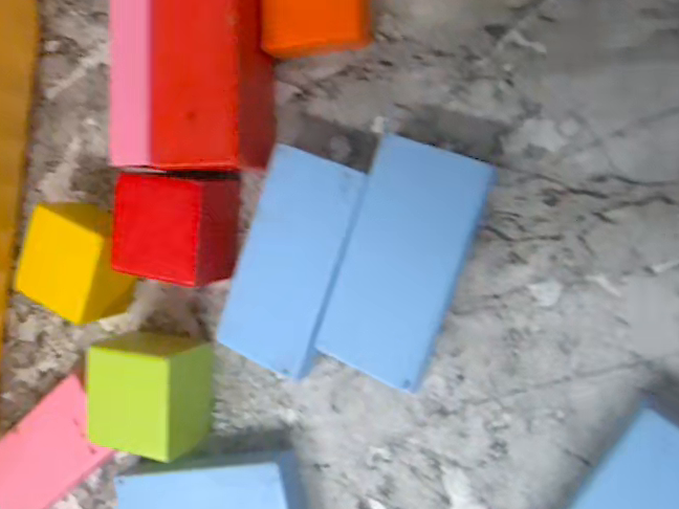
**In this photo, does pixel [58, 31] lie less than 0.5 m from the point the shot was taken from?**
Yep.

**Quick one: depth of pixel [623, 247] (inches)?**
8.0 in.

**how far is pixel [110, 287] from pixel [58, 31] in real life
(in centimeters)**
9.9 cm.

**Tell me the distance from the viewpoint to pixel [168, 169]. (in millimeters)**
211 mm.

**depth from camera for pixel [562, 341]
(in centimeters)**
20.9 cm.

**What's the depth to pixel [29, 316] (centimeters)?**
25.9 cm.

